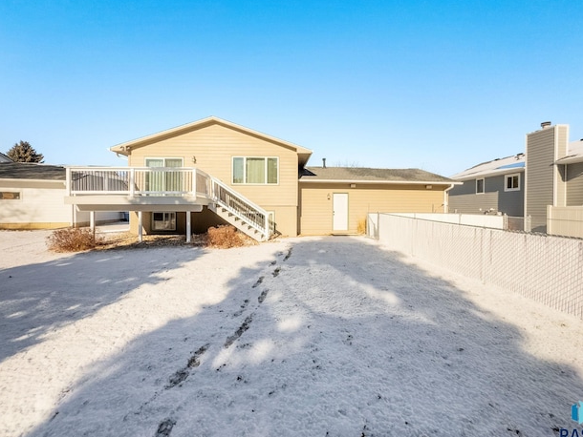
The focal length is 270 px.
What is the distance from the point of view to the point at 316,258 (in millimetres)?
8249

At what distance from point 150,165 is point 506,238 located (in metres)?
13.9

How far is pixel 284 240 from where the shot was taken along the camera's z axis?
11867mm

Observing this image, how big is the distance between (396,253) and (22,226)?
20.3 m

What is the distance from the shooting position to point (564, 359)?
2921 mm

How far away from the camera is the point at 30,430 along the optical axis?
7.11ft

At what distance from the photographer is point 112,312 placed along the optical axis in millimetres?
4402

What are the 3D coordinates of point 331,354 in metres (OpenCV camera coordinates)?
(0.45, 1.54, 3.08)

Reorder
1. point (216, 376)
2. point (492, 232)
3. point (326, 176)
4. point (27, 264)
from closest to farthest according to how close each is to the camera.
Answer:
point (216, 376) < point (492, 232) < point (27, 264) < point (326, 176)

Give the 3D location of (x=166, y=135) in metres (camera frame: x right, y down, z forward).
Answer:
(-6.00, -3.99, 13.09)

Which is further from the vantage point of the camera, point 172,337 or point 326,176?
point 326,176

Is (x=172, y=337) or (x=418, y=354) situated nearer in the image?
(x=418, y=354)

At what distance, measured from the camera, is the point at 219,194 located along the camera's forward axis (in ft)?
38.8

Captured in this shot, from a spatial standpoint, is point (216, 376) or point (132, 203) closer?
point (216, 376)

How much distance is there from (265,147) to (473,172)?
55.1 feet

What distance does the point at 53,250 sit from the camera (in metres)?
9.42

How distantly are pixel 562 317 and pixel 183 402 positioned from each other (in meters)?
5.16

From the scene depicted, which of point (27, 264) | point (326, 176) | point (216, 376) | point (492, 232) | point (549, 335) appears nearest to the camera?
point (216, 376)

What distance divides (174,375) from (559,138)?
18593mm

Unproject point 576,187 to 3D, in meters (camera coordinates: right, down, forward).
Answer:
(13.56, -1.49, 12.62)

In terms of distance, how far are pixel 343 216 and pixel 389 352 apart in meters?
12.1

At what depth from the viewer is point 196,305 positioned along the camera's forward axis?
15.3 ft

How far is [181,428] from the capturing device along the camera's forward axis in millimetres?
2122
